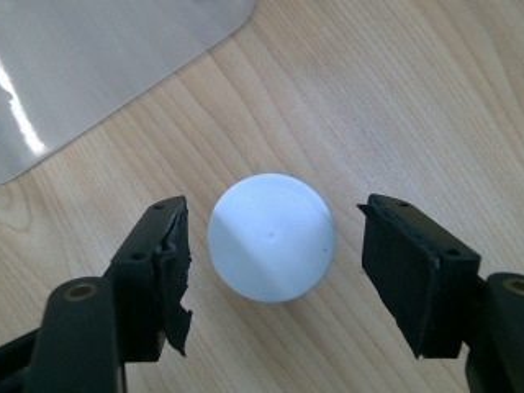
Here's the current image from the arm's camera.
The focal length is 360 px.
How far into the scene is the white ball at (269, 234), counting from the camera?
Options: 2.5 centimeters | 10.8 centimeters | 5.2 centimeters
10.8 centimeters
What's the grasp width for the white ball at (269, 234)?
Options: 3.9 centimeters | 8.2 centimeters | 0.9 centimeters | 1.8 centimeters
3.9 centimeters
